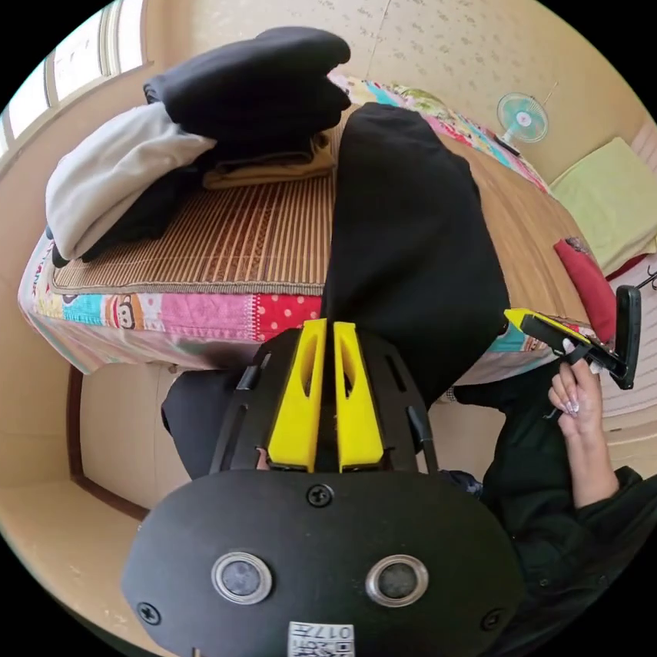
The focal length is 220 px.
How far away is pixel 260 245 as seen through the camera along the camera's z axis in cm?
26.8

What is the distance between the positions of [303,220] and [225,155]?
6.64 inches

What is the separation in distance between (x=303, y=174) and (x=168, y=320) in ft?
1.041

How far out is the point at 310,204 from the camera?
31.2 centimetres

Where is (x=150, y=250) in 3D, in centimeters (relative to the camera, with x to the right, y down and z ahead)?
(-27.0, -11.7, 25.0)

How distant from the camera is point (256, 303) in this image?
0.243 meters

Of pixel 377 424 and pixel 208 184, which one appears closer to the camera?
pixel 377 424

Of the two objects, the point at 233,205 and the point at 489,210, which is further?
the point at 489,210

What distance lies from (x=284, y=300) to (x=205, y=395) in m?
0.148

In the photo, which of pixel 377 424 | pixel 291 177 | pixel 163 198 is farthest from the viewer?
pixel 291 177

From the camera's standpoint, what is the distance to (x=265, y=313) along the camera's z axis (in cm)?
24.7

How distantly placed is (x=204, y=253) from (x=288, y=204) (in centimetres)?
15.0

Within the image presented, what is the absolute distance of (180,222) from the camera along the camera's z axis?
274 millimetres

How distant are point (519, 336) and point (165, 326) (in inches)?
22.23

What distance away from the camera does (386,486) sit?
0.048 metres

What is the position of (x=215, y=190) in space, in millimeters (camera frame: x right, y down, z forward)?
(-204, -249, 314)

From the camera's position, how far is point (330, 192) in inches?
12.85

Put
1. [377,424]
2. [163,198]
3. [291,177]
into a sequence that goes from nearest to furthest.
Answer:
[377,424], [163,198], [291,177]

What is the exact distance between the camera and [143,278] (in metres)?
0.229

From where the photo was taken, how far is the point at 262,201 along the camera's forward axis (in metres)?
0.307

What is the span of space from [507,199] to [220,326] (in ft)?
2.886

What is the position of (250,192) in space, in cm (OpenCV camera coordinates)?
(-13.4, -23.3, 31.6)

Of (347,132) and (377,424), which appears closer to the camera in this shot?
(377,424)
